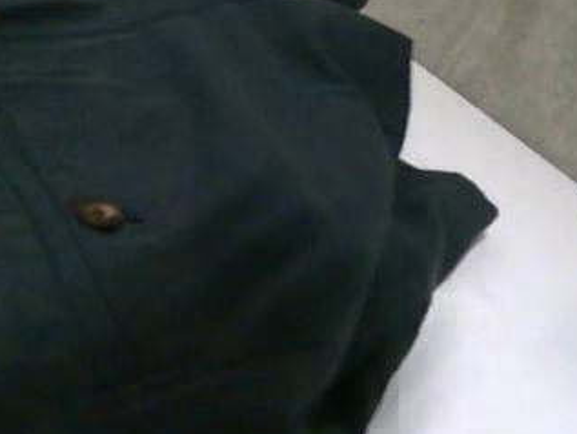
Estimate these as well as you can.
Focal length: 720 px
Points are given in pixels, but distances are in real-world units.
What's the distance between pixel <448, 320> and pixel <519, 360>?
Just about 4.1 cm.
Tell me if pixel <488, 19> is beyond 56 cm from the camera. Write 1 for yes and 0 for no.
1
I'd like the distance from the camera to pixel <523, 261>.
I'd estimate 45.2 cm.
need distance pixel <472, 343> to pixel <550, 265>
About 15.9 cm apart.
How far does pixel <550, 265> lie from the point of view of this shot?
That's 47.3 cm.
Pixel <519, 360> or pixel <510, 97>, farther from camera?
Pixel <510, 97> is more distant.
